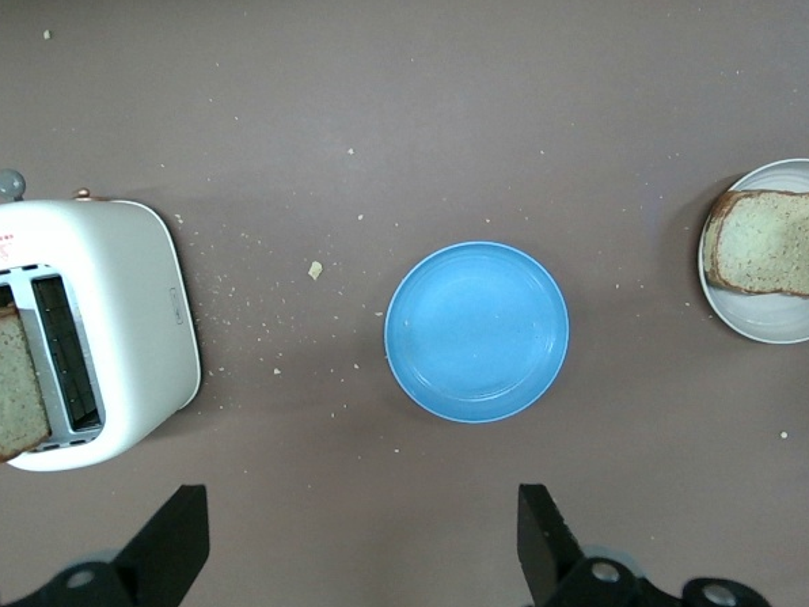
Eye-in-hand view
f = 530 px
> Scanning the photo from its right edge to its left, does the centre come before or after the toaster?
before
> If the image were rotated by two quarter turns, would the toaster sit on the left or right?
right
